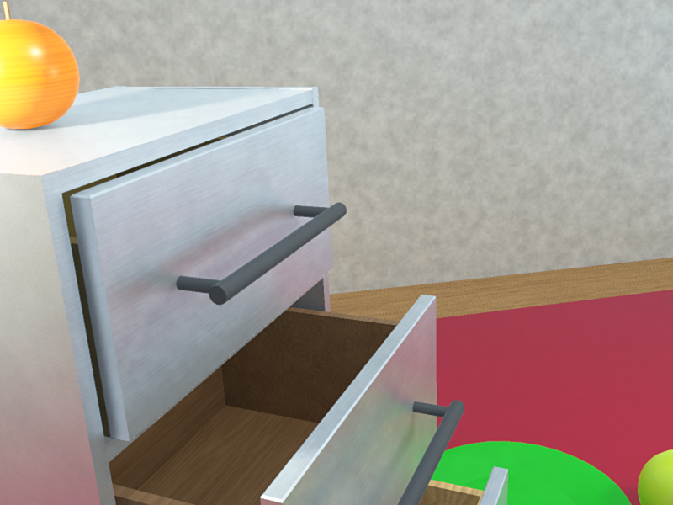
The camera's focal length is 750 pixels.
Find the distance between the surface at (x=70, y=403) and the surface at (x=163, y=350). Use cm.
5.6
Find the distance between the surface at (x=408, y=409) and the surface at (x=411, y=385). Use cm.
1.7
Find the distance between the surface at (x=66, y=208) and the surface at (x=527, y=485). Use cm.
54.6
Tell me how far into the scene the surface at (x=527, y=485) sits, measured from the camera. Use cm.
80.3
Could you estimate how far the surface at (x=70, y=403) is from the camera, in cm?
37.0
